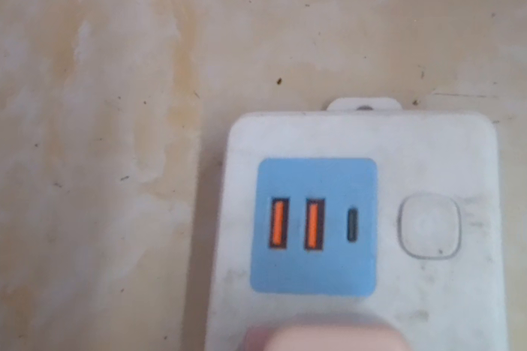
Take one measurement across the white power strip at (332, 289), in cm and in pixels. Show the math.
Physical size ≈ 7.6 cm
Endpoints: (213, 277), (504, 308)
Apparent size = sqrt((504 - 213)^2 + (308 - 277)^2) = 293 px
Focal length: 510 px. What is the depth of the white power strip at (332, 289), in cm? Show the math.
Depth = focal length * physical size / apparent size = 510 * 7.6 / 293 = 13.2 cm
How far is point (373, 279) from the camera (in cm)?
13.1
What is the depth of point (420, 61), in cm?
17.8
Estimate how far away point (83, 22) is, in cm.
20.3
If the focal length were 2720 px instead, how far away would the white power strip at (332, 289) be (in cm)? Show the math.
Depth = focal length * physical size / apparent size = 2720 * 7.6 / 293 = 70.6 cm
